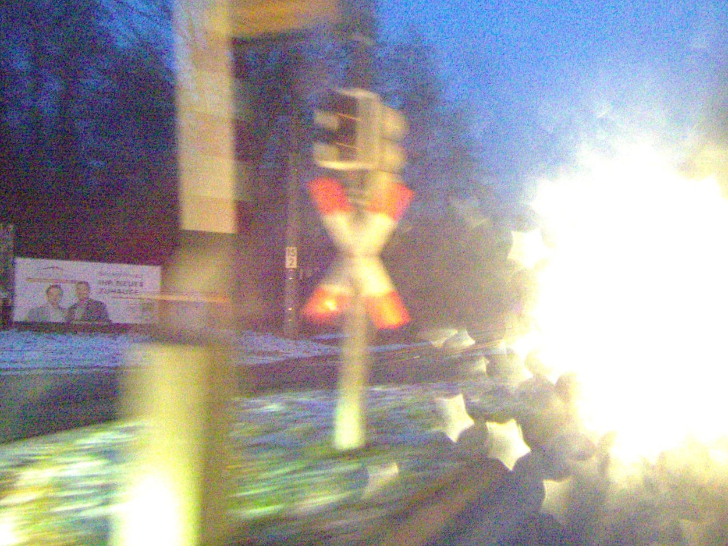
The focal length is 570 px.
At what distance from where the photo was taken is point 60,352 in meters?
12.6

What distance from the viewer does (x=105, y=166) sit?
24.0m

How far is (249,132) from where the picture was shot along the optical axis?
306 cm

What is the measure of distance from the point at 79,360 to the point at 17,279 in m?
5.94

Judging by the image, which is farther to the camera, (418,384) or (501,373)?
(501,373)

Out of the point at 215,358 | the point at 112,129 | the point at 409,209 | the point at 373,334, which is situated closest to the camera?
the point at 112,129

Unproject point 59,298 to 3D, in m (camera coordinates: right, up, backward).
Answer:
(-8.05, -0.70, -16.68)

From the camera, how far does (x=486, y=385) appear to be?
8.58m

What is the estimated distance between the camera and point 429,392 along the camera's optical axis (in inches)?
304

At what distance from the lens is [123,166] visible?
942 inches

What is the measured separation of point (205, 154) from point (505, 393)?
5789 mm

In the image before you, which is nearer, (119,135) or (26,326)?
(119,135)

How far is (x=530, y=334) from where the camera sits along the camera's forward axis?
21.8 metres

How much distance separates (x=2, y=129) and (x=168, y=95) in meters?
34.0

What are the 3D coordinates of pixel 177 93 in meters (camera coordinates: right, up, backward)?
(-0.90, 0.84, -3.01)

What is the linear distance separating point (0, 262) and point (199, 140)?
15588mm

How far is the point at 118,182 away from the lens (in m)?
23.8

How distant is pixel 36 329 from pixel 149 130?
15.2 metres

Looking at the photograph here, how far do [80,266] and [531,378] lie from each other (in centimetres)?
1307

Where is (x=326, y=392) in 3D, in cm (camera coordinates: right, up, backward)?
(-48, -154, -776)

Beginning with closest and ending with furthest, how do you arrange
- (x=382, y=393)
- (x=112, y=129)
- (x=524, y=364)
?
(x=112, y=129) < (x=382, y=393) < (x=524, y=364)

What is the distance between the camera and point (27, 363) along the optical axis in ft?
37.4

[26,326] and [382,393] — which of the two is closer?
[382,393]
